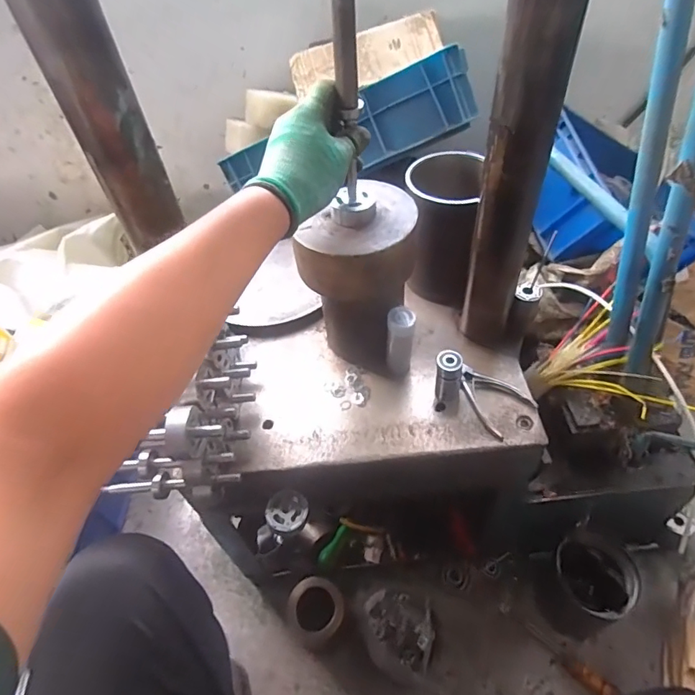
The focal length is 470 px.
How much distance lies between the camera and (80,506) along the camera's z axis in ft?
0.93

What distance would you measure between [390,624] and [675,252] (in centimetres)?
73.2

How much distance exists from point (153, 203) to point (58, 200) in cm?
78.2

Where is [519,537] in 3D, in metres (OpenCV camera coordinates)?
(0.307, 0.335, 0.867)

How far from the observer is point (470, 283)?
2.035ft

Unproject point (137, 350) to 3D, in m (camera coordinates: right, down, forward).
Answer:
(-0.130, 0.001, 0.295)

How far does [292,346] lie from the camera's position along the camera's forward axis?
697 millimetres

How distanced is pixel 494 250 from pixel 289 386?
12.67 inches

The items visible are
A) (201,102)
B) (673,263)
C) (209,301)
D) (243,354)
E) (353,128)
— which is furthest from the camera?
(201,102)

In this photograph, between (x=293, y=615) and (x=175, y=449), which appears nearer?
(x=175, y=449)

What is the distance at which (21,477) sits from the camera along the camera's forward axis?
0.803 ft

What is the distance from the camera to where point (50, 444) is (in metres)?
0.26

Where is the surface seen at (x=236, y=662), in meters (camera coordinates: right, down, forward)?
(-0.186, 0.525, 0.835)

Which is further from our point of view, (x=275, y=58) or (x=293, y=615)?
(x=275, y=58)

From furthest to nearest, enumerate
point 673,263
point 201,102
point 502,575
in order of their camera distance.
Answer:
point 201,102 > point 502,575 > point 673,263

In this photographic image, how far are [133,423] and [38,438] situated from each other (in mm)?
60

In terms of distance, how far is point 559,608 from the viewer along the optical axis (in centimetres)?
83.0

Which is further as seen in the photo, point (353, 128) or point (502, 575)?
point (502, 575)

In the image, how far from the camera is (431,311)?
711 mm

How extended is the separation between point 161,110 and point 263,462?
772 millimetres

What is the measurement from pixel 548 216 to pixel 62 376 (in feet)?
2.66

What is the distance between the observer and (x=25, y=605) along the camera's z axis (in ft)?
0.80

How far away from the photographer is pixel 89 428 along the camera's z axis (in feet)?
0.90
